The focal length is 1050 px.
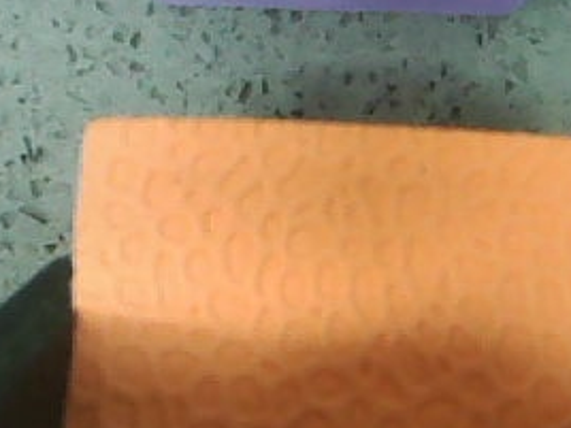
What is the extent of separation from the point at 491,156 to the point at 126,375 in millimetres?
40

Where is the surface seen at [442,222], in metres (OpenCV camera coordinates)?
(0.015, 0.001, 0.100)

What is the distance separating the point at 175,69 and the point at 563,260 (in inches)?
3.27

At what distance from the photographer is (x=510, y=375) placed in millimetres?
97

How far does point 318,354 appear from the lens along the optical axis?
0.319ft

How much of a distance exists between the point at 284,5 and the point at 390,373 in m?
0.080

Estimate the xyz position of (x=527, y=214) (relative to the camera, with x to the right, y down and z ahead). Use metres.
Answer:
(0.023, 0.000, 0.100)

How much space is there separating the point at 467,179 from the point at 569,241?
0.037 ft

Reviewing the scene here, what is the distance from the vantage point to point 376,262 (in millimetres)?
99

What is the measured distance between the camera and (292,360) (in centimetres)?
9.7

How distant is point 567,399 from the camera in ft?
0.316

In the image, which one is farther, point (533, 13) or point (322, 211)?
point (533, 13)

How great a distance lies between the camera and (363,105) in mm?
164

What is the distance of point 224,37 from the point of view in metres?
0.165

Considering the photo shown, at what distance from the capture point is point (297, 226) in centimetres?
10.0

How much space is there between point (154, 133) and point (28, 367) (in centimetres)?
2.4

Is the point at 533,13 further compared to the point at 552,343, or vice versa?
the point at 533,13

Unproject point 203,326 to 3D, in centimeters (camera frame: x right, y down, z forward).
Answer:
(-0.7, 1.0, 9.8)

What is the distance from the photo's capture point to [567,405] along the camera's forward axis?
96mm

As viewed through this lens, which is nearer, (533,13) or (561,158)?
(561,158)

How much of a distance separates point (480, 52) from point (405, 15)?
0.044 ft
